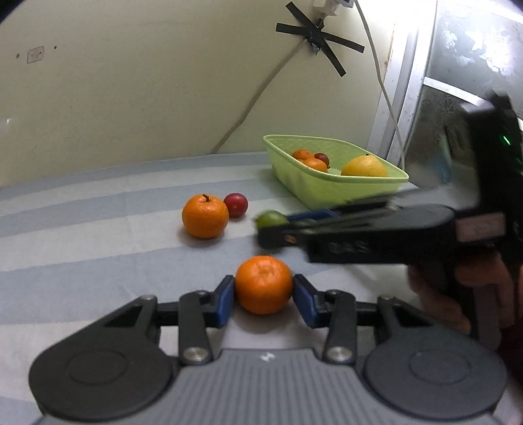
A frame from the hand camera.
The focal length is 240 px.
Wider than 20 millimeters? I mean the tangerine at (x=264, y=279). Yes or no? Answer: yes
What's the z-distance of the green tray from the camera? No need to be exact. Answer: 258 millimeters
